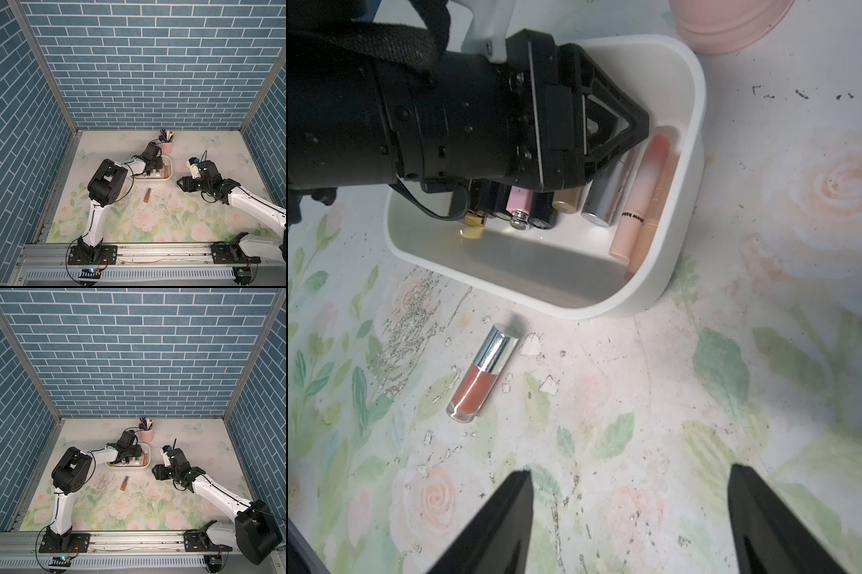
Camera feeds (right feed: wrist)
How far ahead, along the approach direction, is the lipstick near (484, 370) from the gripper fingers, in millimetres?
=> 139 mm
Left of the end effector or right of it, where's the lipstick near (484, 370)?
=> Left
